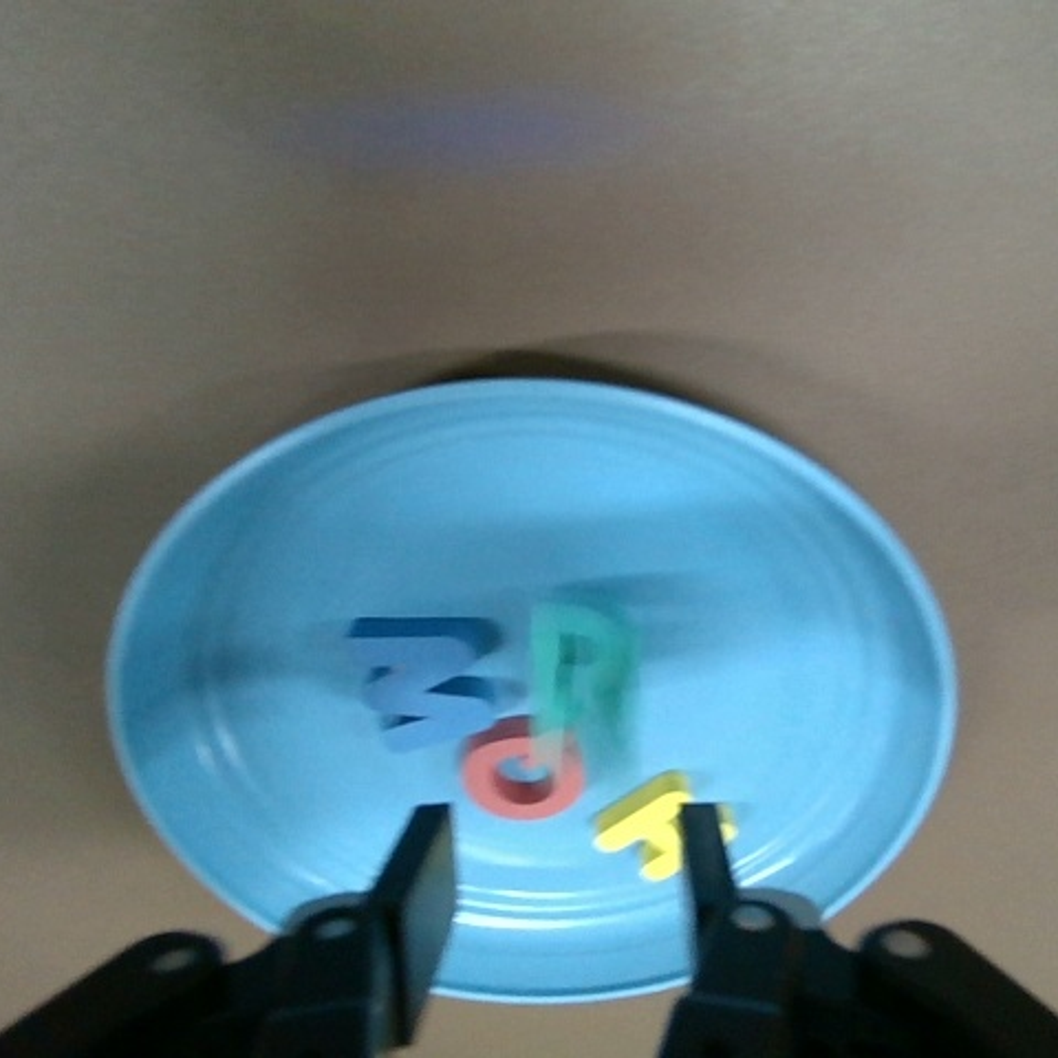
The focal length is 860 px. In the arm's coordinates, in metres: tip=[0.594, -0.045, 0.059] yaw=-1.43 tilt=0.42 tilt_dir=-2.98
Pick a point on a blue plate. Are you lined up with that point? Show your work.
Blue plate: pixel (468, 505)
Going straight down, the gripper lands at: (573, 660)
Error right in the image ≈ -0.022 m
Error up in the image ≈ 0.044 m
Image right, in the arm's axes = (cos(yaw), sin(yaw)) = (cos(-1.43), sin(-1.43)) = (0.140, -0.990)
Image up, in the arm's axes = (-sin(yaw), cos(yaw)) = (0.990, 0.140)
Move = error right * image right + error up * image up = -0.022 * (0.140, -0.990) + 0.044 * (0.990, 0.140) = (0.040, 0.028) m
Target = tip + move = (0.594, -0.045) + (0.040, 0.028) = (0.634, -0.017) m
Distance to move = sqrt(0.040^2 + 0.028^2) = 0.049 m
Lined up (within 0.02 m)? 0.049 >= 0.02, so no
